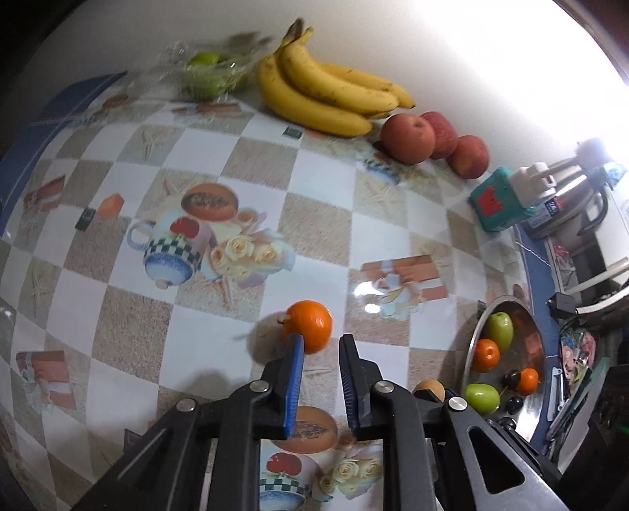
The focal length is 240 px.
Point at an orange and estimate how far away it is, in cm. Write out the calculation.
Location: (306, 318)
Edges: (288, 308), (328, 340)
Size in pixels = √((328 − 288)² + (340 − 308)²) = 51 px
Real size ≈ 3.3 cm
Depth = focal length × real size / size in pixels = 240 × 3.3 / 51 = 15.5 cm
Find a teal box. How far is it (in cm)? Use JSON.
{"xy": [494, 201], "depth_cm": 27.7}
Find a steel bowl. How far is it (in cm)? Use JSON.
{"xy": [514, 355], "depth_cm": 24.9}
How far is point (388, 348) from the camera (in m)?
0.196
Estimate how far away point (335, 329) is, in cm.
18.8
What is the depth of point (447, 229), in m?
0.270
